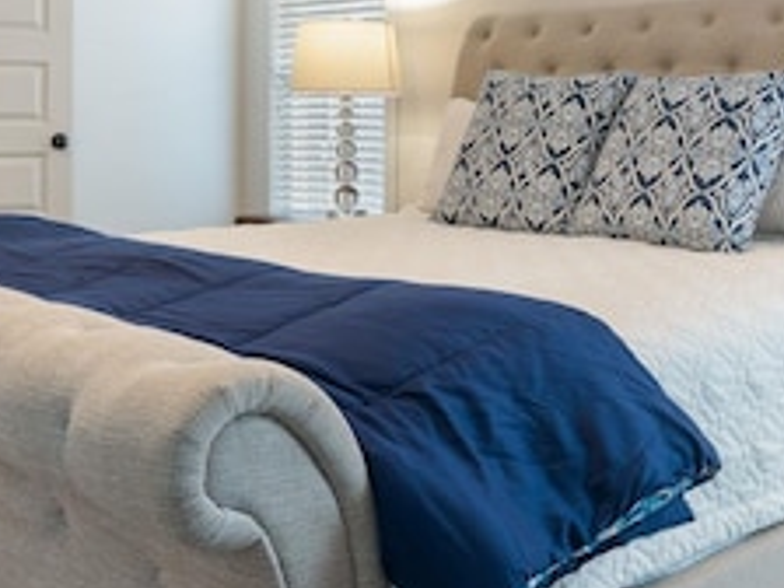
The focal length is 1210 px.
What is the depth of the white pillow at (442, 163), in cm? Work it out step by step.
Edge pixels: (464, 98), (422, 212)
True size ≈ 39.0 cm
Size in the image = √((464 - 422)² + (212 - 98)²) = 121 px
Depth = focal length × true size / size in the image = 1210 × 39.0 / 121 = 390.0 cm
